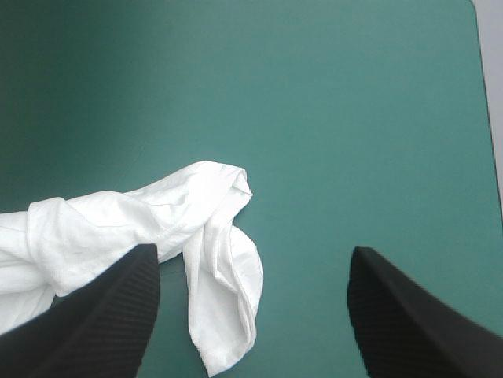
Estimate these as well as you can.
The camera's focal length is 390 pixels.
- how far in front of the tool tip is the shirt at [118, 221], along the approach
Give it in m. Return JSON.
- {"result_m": 0.197}
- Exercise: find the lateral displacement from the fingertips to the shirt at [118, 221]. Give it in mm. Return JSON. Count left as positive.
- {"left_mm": 117}
